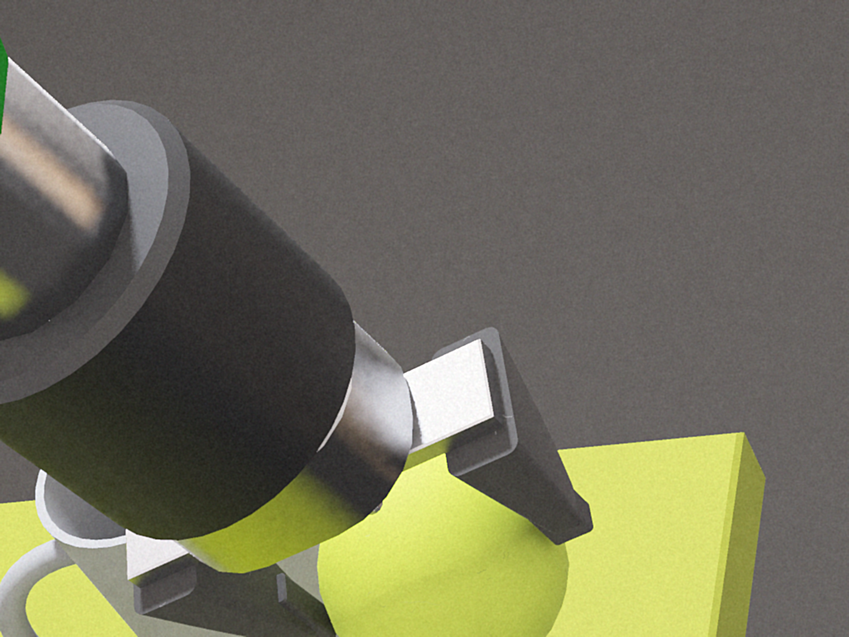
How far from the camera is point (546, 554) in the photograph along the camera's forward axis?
52.1cm

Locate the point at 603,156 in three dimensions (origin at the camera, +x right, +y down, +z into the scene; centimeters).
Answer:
(18.0, -16.3, 214.9)

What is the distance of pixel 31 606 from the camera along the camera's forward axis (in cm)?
82.0

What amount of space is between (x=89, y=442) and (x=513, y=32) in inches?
77.60

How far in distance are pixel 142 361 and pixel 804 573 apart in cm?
136.1

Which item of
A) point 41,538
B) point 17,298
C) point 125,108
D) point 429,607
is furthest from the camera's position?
point 41,538

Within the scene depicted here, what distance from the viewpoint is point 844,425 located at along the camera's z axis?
1790 mm

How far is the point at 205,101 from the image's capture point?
250.3 cm

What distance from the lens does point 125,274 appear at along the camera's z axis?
402mm

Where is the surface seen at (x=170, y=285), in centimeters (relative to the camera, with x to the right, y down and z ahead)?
(-4.8, -0.6, 40.3)

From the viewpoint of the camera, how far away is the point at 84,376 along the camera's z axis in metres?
0.402

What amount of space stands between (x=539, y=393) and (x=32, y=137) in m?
1.582

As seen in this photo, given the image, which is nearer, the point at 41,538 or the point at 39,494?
the point at 39,494

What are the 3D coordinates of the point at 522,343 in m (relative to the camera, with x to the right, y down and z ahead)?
(0.092, 0.024, 2.012)

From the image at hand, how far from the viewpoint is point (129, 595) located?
0.690 metres

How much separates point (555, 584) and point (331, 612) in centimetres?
5.6

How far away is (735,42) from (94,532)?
1563mm

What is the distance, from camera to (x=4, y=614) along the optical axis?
706 mm

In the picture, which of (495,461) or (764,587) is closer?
(495,461)

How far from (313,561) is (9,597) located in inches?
3.98

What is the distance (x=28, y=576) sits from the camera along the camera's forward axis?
700 millimetres

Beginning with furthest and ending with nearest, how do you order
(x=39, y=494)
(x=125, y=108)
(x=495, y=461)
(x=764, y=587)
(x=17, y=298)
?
1. (x=764, y=587)
2. (x=39, y=494)
3. (x=495, y=461)
4. (x=125, y=108)
5. (x=17, y=298)
